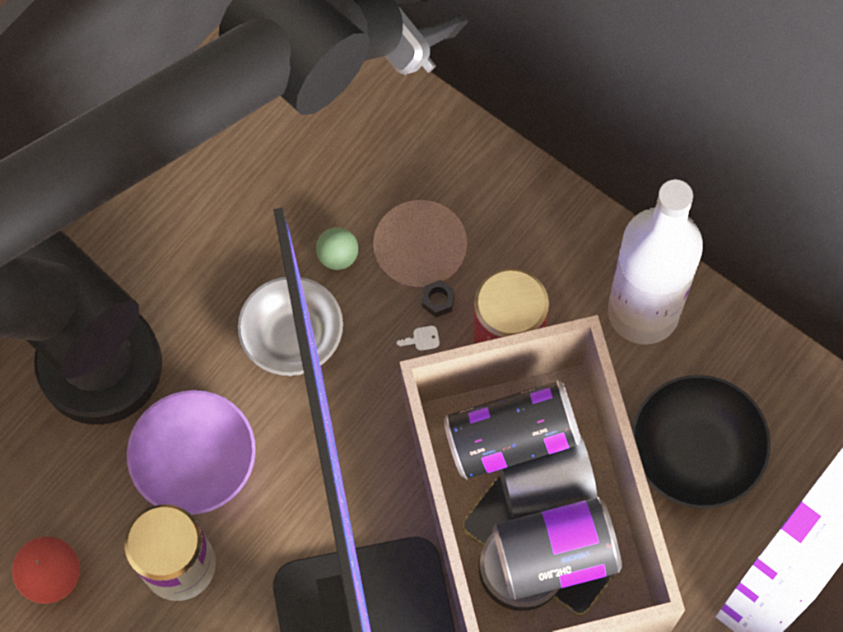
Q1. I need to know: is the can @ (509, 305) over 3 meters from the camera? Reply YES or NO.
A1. NO

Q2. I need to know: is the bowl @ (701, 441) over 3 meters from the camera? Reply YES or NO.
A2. NO

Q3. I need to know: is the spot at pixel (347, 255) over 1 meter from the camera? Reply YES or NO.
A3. YES

